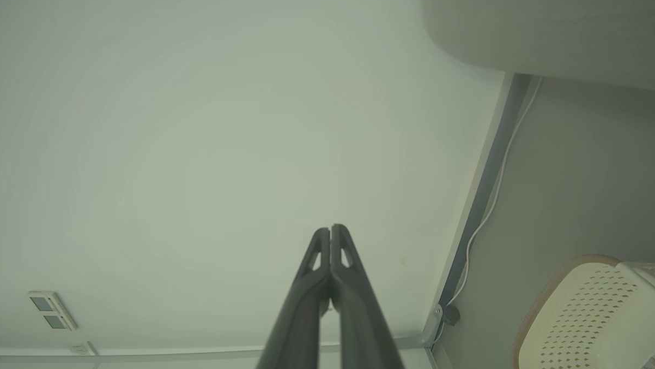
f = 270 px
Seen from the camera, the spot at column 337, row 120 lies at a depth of 63.6 cm.
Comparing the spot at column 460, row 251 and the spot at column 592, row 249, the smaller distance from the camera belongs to the spot at column 592, row 249.
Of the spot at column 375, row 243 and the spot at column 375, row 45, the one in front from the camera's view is the spot at column 375, row 45.
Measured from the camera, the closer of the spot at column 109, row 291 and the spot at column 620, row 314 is the spot at column 620, row 314.
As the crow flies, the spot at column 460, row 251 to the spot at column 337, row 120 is 57.3 cm.
